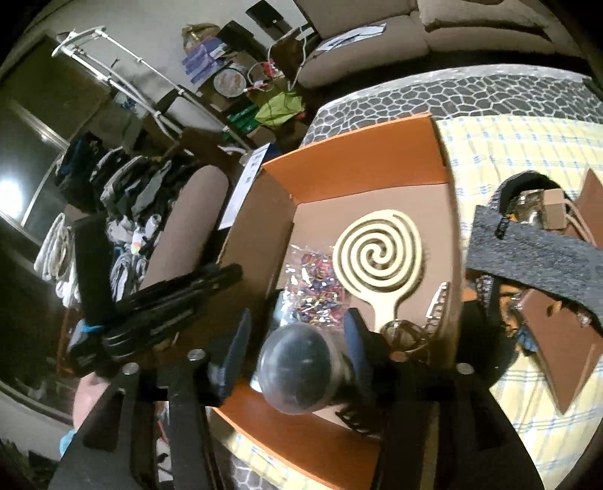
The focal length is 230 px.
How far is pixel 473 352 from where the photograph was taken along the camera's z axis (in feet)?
0.43

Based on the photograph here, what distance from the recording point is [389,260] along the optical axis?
19.5cm

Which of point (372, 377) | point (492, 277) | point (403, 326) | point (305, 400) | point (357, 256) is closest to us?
point (372, 377)

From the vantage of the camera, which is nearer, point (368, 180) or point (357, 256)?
point (357, 256)

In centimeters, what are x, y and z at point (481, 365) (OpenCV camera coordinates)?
(14.4, 8.9, 12.1)

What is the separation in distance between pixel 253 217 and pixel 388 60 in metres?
0.85

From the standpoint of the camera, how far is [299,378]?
0.16 meters

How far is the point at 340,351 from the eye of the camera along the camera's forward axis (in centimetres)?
17.0

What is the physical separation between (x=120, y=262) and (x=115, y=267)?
28mm

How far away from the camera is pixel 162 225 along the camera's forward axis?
2.443 ft

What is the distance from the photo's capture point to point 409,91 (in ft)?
1.09

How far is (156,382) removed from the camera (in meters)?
0.06

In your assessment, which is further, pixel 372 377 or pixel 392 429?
pixel 372 377

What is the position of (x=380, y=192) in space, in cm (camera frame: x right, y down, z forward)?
(10.7, -7.4, 27.5)

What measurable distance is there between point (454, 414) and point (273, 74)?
59.41 inches

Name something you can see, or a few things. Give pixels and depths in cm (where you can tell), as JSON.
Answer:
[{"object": "black cap", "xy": [301, 373], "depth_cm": 16.0}, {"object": "yellow checked cloth", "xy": [508, 143]}, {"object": "metal clip", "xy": [438, 306], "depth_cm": 17.8}, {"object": "cream spiral paddle", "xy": [379, 252], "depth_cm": 20.4}]

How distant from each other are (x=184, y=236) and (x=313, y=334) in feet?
2.19

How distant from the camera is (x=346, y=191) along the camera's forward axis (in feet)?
0.99
